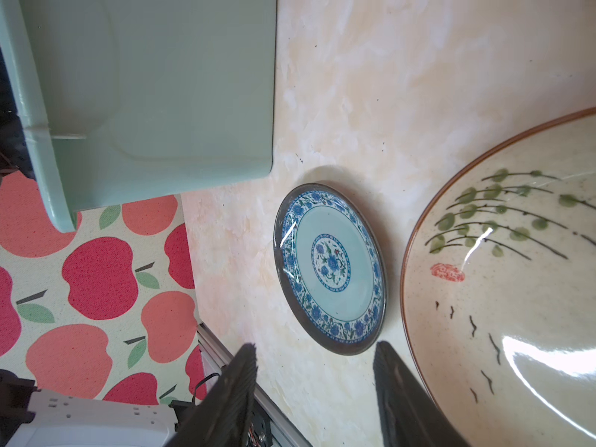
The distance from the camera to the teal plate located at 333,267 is 24.1 cm.
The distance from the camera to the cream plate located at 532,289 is 12.3 cm.
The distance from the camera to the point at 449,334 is 15.2 cm.
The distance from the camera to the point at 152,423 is 40.7 cm.
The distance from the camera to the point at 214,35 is 21.6 cm.
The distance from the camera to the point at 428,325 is 15.3 cm.
